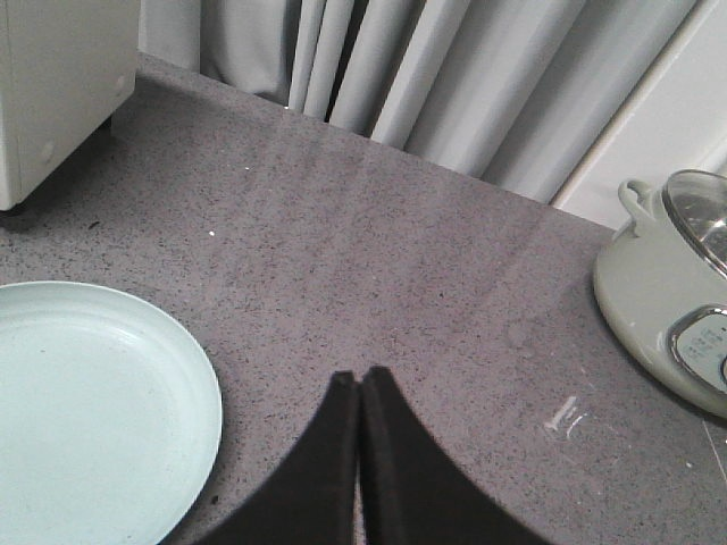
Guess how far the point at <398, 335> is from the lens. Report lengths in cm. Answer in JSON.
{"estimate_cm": 49.0}
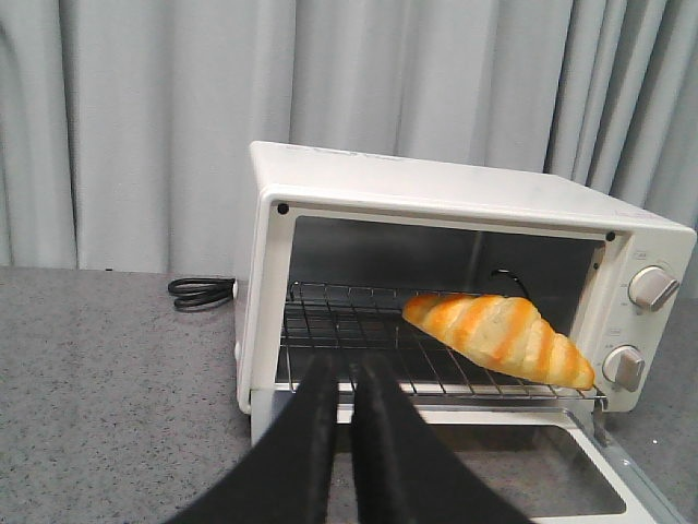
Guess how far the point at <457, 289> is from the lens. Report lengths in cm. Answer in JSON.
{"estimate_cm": 65.1}
